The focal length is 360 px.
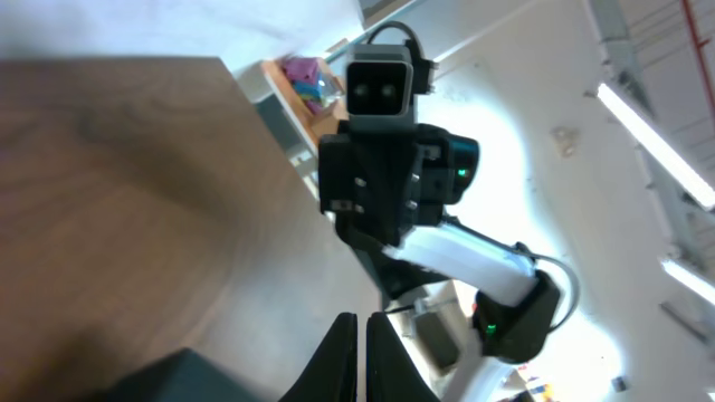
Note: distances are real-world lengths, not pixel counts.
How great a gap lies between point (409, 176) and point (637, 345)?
206.43 inches

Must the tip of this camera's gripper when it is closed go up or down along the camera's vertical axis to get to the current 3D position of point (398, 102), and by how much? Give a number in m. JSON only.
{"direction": "up", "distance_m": 0.100}

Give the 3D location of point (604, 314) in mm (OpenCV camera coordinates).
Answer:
(2746, 1272, 4032)

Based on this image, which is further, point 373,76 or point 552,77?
point 552,77

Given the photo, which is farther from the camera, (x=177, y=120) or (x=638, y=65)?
(x=638, y=65)

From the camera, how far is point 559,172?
3704 millimetres

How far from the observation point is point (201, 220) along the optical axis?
524 mm

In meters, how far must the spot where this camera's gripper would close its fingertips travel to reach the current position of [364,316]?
0.87

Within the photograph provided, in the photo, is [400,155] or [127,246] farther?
[127,246]

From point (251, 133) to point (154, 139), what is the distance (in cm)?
34.1

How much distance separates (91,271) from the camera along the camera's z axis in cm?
33.7

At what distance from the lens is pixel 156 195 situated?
46.6 cm

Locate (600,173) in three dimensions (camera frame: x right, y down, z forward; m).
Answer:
(2.450, -0.280, 3.670)

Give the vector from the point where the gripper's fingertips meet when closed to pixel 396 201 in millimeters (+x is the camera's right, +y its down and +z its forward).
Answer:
(23, -33, 131)

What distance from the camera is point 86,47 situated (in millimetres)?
456

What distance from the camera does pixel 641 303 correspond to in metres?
3.96

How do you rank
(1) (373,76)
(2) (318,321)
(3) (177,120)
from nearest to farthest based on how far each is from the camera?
(1) (373,76), (3) (177,120), (2) (318,321)

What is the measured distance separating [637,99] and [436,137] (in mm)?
3736

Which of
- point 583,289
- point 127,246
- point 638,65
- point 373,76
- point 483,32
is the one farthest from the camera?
point 583,289

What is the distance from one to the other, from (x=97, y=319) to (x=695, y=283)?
457.0cm

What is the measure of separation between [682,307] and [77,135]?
5370 mm

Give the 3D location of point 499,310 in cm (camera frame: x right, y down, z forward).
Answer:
(17.1, 13.4, 44.2)

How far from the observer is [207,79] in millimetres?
773

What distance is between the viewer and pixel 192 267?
1.514 ft

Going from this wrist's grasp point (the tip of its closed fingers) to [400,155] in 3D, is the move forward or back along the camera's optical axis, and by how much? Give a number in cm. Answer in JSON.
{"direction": "forward", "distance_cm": 15.5}

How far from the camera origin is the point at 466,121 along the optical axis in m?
3.63

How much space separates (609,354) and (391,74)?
5203 mm
